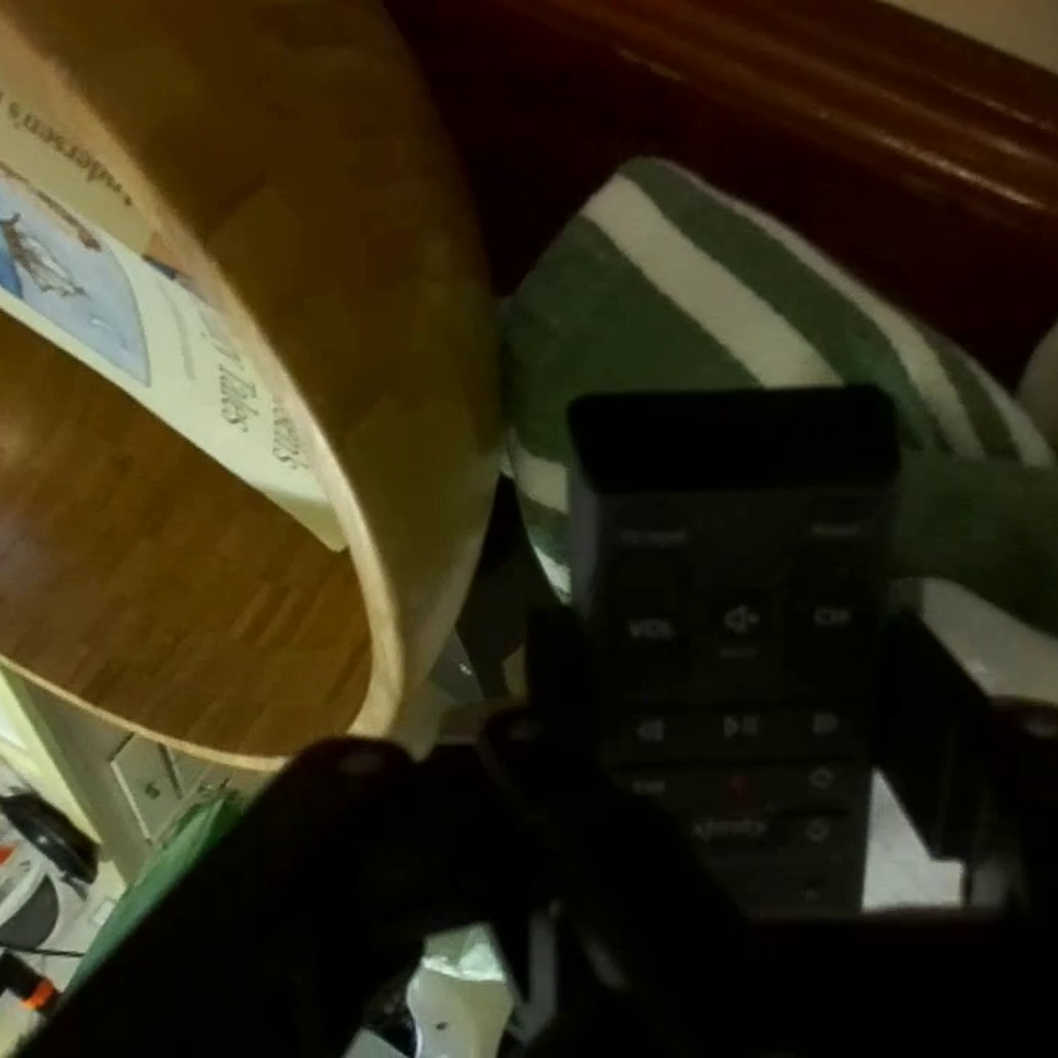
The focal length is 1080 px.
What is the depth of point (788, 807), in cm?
15.4
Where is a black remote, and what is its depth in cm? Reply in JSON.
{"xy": [731, 482], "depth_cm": 13.8}
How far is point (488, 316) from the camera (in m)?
0.220
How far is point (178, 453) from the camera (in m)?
0.354
